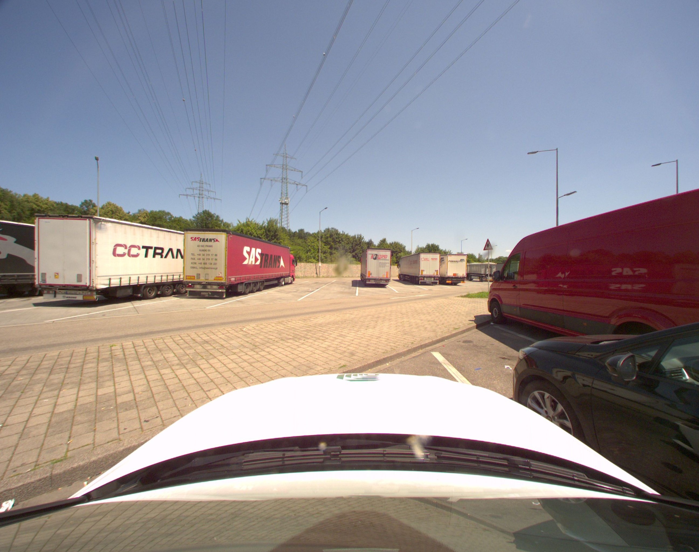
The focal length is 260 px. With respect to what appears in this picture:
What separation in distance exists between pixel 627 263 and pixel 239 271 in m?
17.2

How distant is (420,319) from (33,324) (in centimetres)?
1237

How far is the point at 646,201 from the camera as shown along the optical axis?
3680 mm

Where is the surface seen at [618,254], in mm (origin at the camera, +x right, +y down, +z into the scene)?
(4052, -302, 4010)

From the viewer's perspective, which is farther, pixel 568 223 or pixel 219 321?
pixel 219 321

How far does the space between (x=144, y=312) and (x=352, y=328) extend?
9.44m

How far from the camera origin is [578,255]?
4802 millimetres

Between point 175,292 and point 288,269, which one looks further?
point 288,269

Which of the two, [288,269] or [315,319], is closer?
[315,319]

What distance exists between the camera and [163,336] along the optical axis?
5.66m

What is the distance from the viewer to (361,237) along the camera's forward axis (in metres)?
63.2

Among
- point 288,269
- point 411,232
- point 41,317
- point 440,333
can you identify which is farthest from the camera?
point 411,232

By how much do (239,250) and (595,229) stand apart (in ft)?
54.6

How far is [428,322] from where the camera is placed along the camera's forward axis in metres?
7.67

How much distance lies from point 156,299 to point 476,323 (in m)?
16.5

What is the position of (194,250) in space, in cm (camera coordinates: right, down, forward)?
(-920, -134, 1507)

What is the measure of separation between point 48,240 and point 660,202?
19216 millimetres

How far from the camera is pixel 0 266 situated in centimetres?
1322

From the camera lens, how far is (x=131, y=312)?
425 inches

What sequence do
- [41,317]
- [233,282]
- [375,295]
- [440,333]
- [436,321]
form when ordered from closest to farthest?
[440,333]
[436,321]
[41,317]
[233,282]
[375,295]

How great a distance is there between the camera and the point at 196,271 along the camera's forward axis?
15051 mm

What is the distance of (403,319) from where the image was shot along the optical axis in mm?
8083

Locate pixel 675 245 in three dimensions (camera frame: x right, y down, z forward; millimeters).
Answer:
(4003, -353, 3260)
